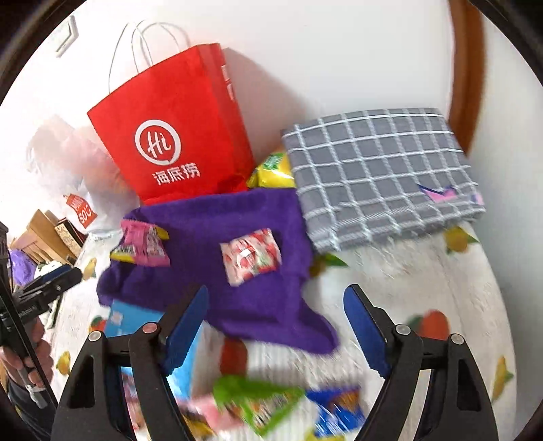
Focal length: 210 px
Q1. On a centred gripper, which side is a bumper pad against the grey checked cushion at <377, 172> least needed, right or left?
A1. left

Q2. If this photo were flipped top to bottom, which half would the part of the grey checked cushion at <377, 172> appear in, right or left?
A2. right

